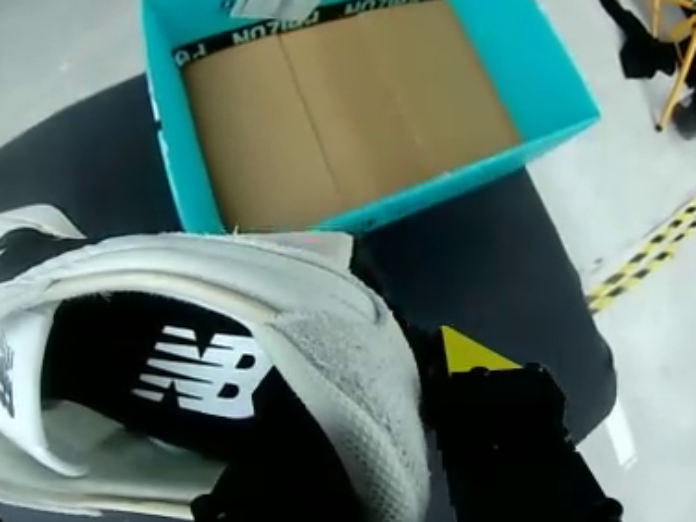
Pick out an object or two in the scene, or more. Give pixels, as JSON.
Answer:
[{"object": "shoebox", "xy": [160, 69]}]

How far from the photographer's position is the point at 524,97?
41.9cm

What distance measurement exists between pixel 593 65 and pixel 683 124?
25.14 inches

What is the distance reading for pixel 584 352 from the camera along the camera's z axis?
0.46 meters

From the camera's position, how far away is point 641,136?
1375 millimetres

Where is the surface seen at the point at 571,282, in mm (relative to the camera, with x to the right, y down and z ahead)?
(296, 39, 468)

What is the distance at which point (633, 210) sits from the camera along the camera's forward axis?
133.8cm

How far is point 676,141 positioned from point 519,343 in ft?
6.05

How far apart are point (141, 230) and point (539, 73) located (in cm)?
50.4

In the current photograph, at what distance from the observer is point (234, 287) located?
0.08 meters

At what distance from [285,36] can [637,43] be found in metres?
1.98

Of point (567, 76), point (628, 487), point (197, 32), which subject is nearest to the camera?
point (567, 76)

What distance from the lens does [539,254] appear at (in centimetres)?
46.6

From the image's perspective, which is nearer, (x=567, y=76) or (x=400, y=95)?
(x=567, y=76)

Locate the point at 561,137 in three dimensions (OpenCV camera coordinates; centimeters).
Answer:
(20.6, -11.5, 32.5)

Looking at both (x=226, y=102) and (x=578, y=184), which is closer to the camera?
(x=226, y=102)

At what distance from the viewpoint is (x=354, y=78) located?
1.480 ft

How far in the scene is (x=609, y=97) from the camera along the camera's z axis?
137.3cm
